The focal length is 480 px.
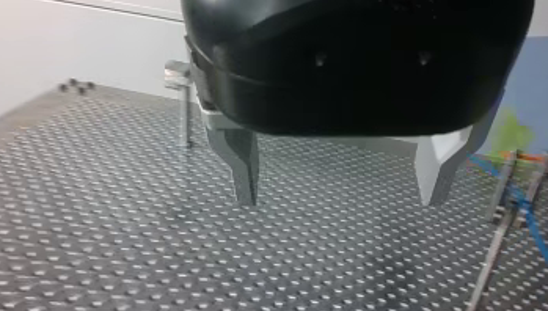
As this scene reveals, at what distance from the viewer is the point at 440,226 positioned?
1.789ft

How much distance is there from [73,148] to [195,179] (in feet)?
0.538

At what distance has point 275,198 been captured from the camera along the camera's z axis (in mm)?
562

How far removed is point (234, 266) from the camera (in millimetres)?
443

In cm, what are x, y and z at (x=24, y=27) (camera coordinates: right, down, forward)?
(-64.7, -33.1, 130.3)

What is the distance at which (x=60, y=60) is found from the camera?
1331mm

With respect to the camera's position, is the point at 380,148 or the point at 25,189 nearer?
the point at 25,189

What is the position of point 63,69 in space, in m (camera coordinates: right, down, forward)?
(-0.567, -0.230, 1.344)

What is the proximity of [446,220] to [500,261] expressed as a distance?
81mm

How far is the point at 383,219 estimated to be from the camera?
1.799 ft

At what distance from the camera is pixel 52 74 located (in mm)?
1357

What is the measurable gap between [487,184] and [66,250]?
0.538 m

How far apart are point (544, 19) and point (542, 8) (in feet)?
0.094

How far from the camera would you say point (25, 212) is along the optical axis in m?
0.485

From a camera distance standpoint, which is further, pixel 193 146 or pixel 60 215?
pixel 193 146

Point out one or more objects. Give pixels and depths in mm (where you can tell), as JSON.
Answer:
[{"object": "thin post", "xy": [492, 250], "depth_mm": 375}, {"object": "blue cable", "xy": [545, 252]}, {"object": "clip-topped post", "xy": [537, 175], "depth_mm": 343}]

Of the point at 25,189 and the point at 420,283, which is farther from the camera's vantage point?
the point at 25,189

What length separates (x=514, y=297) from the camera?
17.54 inches
